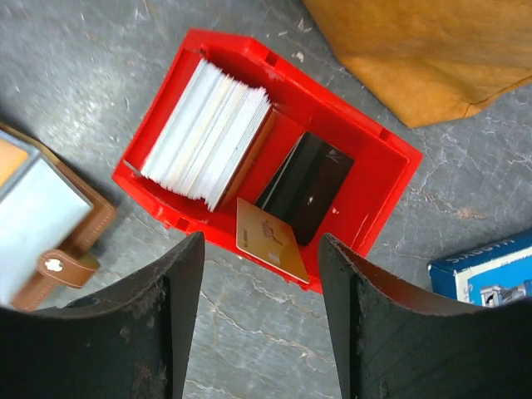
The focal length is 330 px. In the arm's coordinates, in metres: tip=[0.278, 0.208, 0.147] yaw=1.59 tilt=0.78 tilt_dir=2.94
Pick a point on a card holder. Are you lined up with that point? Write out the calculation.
Card holder: at (67, 265)
Going straight down, the gripper lands at: (230, 205)
Error right in the picture ≈ -0.113 m
Error up in the picture ≈ -0.033 m
Picture right, in the arm's axes = (cos(yaw), sin(yaw)) = (cos(1.59), sin(1.59)) = (-0.019, 1.000)
Picture up, in the arm's axes = (-sin(yaw), cos(yaw)) = (-1.000, -0.019)
Move = error right × picture right + error up × picture up = -0.113 × (-0.019, 1.000) + (-0.033) × (-1.000, -0.019) = (0.035, -0.112) m
Target = tip + move = (0.278, 0.208) + (0.035, -0.112) = (0.313, 0.096) m
Length of the move = √(0.035² + (-0.112)²) = 0.117 m
Lined up (within 0.02 m)? 0.117 ≥ 0.02, so no
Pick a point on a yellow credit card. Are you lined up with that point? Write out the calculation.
Yellow credit card: at (264, 237)
Going straight down, the gripper lands at: (230, 205)
Error right in the picture ≈ 0.020 m
Error up in the picture ≈ -0.018 m
Picture right, in the arm's axes = (cos(yaw), sin(yaw)) = (cos(1.59), sin(1.59)) = (-0.019, 1.000)
Picture up, in the arm's axes = (-sin(yaw), cos(yaw)) = (-1.000, -0.019)
Move = error right × picture right + error up × picture up = 0.020 × (-0.019, 1.000) + (-0.018) × (-1.000, -0.019) = (0.018, 0.020) m
Target = tip + move = (0.278, 0.208) + (0.018, 0.020) = (0.296, 0.228) m
Length of the move = √(0.018² + 0.020²) = 0.027 m
Lined up (within 0.02 m)? 0.027 ≥ 0.02, so no
